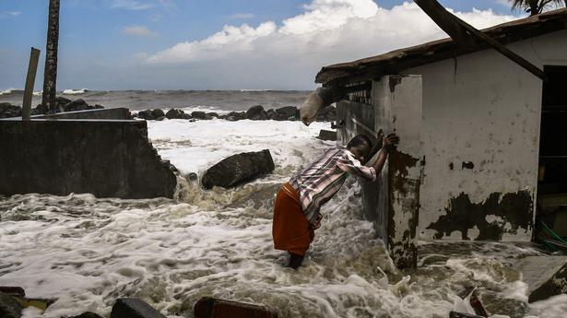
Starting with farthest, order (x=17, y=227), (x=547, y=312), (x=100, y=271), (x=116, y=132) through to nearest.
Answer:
(x=116, y=132) > (x=17, y=227) > (x=100, y=271) > (x=547, y=312)

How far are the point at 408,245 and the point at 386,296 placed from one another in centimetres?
84

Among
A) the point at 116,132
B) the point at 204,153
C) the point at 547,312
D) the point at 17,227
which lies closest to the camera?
the point at 547,312

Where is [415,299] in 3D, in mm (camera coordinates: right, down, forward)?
(1287, 1368, 4664)

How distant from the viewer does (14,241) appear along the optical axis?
6582mm

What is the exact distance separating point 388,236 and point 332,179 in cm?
91

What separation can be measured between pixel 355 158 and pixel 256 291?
1.83 m

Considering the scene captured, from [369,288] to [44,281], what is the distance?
344 cm

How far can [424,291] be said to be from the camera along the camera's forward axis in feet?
15.9

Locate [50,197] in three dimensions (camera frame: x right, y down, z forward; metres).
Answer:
(-4.10, 0.68, 8.40)

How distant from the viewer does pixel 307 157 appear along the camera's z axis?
11.8m

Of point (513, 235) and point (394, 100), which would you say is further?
point (513, 235)

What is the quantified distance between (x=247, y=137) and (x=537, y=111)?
1078 centimetres

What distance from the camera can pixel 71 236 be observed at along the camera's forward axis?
686 centimetres

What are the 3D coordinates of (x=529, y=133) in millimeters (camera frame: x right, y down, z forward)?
(3205, -336, 6223)

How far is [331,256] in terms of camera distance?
579 centimetres

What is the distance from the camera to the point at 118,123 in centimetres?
841

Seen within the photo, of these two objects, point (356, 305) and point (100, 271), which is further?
point (100, 271)

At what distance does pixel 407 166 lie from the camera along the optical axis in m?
5.25

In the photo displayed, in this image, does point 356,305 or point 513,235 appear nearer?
point 356,305

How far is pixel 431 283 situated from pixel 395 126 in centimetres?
171

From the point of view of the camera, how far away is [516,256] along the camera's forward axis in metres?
5.82

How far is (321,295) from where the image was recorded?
15.2ft
